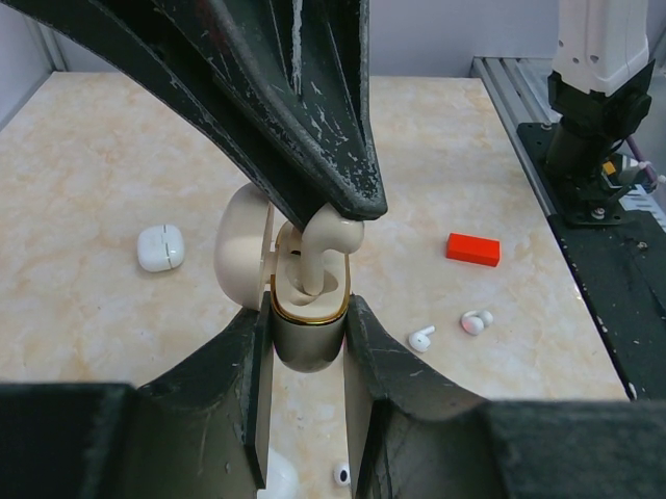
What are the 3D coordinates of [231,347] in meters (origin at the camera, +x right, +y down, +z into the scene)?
(-0.022, 0.021, 0.096)

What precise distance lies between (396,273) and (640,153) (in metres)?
0.40

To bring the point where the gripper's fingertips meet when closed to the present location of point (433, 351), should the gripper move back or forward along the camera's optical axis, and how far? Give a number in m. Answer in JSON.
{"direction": "forward", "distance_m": 0.246}

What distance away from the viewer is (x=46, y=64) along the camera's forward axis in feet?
2.45

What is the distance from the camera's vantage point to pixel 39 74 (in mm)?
727

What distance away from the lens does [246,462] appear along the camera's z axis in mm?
81

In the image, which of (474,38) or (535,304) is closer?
(535,304)

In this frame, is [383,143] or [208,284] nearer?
[208,284]

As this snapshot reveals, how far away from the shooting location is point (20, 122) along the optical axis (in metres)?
0.61

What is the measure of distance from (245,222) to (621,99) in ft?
1.55

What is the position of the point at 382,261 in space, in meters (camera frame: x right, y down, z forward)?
(0.049, 0.012, 0.464)

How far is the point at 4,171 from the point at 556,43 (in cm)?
86.0

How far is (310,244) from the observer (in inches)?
4.58

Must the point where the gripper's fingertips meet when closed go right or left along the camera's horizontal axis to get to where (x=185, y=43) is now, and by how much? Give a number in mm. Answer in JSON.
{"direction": "left", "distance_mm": 26}

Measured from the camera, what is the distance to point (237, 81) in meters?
0.10

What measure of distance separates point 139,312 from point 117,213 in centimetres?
14.8

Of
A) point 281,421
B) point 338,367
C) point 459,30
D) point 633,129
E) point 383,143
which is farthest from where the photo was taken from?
point 459,30

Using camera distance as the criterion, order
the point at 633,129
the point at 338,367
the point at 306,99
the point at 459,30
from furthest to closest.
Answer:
the point at 459,30
the point at 633,129
the point at 338,367
the point at 306,99

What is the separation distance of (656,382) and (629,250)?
151 millimetres

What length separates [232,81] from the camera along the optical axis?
10.3cm

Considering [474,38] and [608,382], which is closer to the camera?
[608,382]

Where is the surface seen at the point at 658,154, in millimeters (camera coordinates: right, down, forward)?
(422, -124, 604)

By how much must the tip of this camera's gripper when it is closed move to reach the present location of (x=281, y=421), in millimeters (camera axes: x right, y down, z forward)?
(-32, 114, 198)

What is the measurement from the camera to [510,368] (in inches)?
15.24

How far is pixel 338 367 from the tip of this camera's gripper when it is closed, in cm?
24.6

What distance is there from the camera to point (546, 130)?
624 mm
